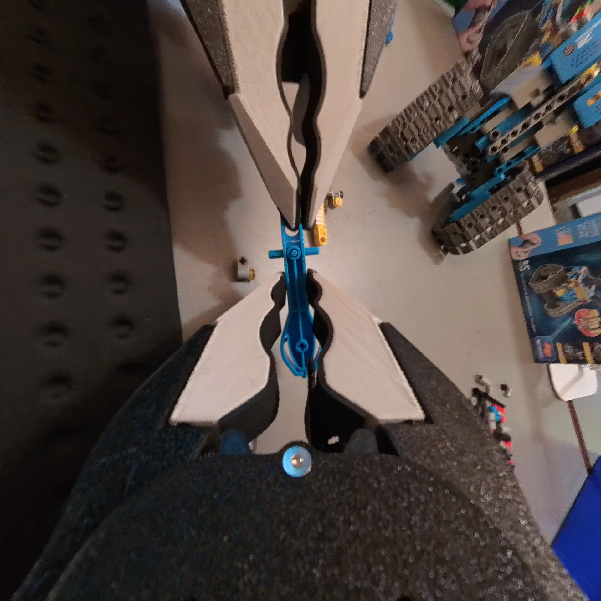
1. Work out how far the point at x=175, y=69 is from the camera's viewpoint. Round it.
Depth: 18 centimeters.
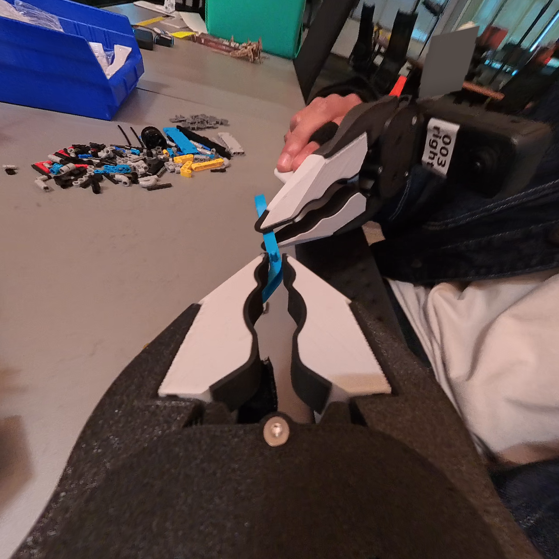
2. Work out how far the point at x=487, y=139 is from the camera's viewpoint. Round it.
Depth: 15 centimeters.
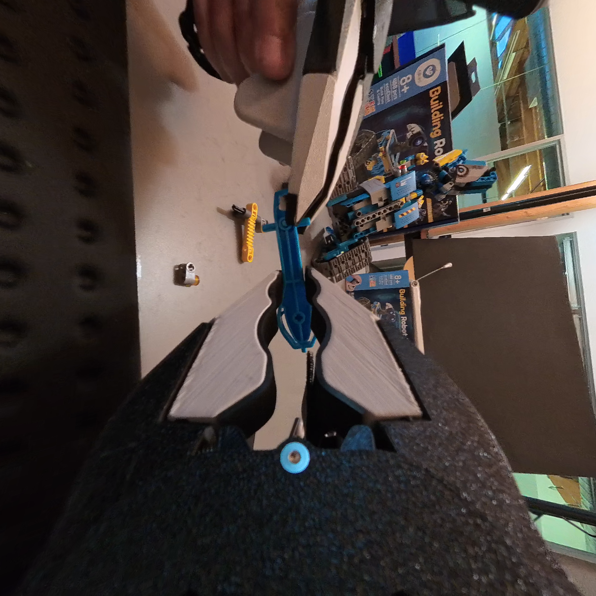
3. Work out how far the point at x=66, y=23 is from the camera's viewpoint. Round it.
Depth: 11 centimeters.
